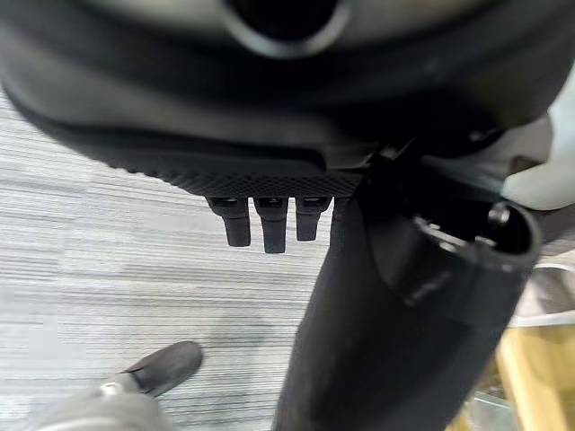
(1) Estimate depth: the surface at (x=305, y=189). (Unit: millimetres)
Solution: Approximately 86 mm.
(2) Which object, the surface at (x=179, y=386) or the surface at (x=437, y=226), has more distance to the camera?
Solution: The surface at (x=179, y=386).
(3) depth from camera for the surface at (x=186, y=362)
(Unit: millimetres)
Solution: Approximately 486 mm.
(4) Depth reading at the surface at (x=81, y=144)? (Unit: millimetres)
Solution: Approximately 60 mm.
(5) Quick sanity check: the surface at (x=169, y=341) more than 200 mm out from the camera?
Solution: Yes.
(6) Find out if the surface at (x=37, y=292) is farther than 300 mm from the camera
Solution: Yes.
